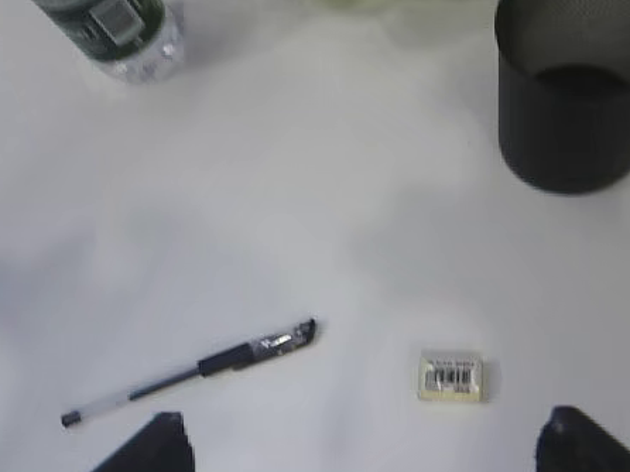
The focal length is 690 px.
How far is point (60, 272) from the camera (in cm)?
43.4
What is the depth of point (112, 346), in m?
0.410
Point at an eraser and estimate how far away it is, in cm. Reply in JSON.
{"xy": [449, 376], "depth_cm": 35.3}
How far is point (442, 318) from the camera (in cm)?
37.3
